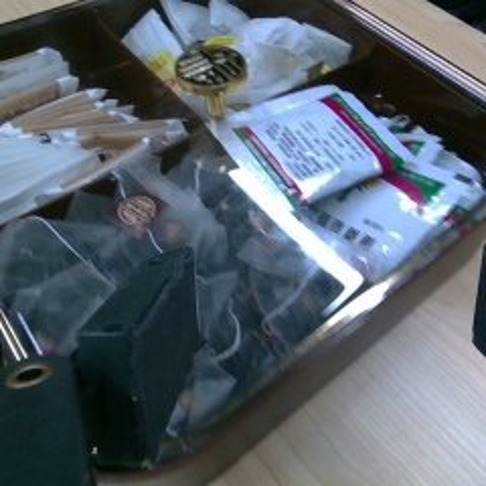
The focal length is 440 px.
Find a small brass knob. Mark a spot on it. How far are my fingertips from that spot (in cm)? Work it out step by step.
Where the fingertips would meet: pixel (333, 268), depth ≈ 11.2 cm
Small brass knob: pixel (213, 67), depth ≈ 21.3 cm
Forward = object depth − fingertip depth = 21.3 − 11.2 = 10.1 cm
Right of the fingertips ≈ -5.0 cm
Down from the fingertips ≈ -9.1 cm
Straight-line distance = √(forward² + right² + down²) = √(10.1² + (-5.0)² + (-9.1)²) = 14.5 cm
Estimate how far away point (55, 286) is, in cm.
16.7
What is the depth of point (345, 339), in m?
0.160
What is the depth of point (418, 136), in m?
0.250
